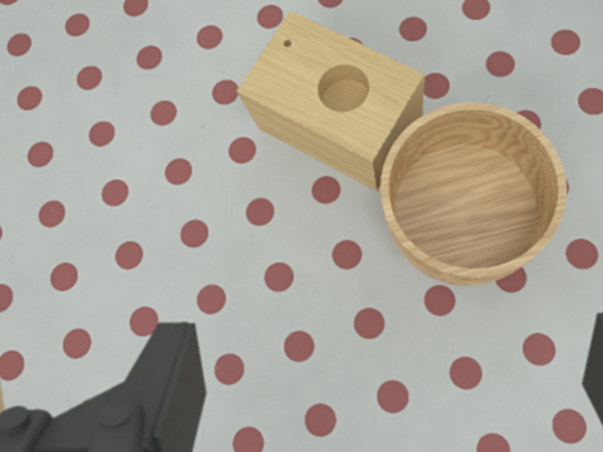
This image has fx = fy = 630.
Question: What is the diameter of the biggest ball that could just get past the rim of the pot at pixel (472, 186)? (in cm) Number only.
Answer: 9

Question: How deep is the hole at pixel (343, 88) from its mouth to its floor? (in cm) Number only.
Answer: 2

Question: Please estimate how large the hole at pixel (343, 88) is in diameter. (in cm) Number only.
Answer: 3

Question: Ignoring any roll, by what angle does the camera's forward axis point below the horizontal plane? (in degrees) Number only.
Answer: 73

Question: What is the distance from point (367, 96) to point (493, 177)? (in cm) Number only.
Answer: 10

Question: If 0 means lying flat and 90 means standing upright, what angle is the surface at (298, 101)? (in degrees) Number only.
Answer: 0

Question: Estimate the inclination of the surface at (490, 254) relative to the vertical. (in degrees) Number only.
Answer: 90

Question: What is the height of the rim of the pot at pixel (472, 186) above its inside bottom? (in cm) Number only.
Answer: 5

